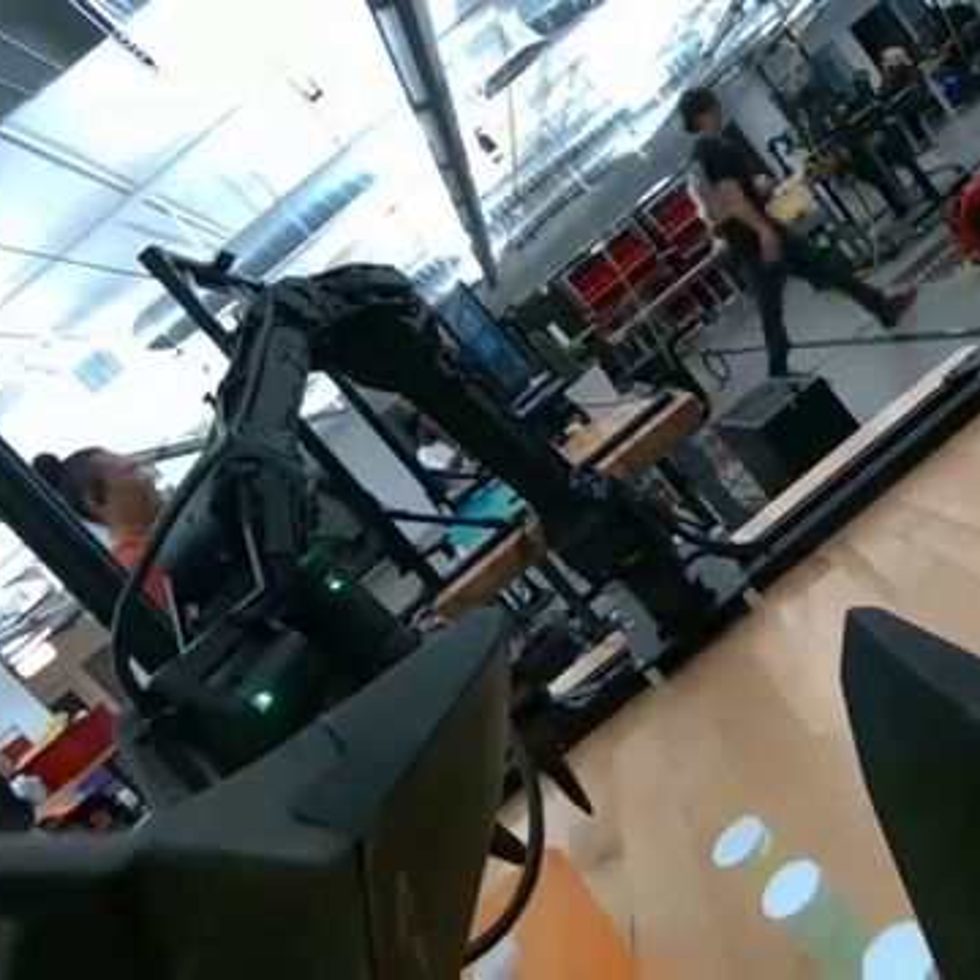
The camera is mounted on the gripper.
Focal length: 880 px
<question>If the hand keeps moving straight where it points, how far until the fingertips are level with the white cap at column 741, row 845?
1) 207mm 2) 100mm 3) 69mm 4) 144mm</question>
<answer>1</answer>
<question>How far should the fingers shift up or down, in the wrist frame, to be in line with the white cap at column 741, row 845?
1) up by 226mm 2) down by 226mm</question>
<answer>2</answer>
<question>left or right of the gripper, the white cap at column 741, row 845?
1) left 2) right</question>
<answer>2</answer>
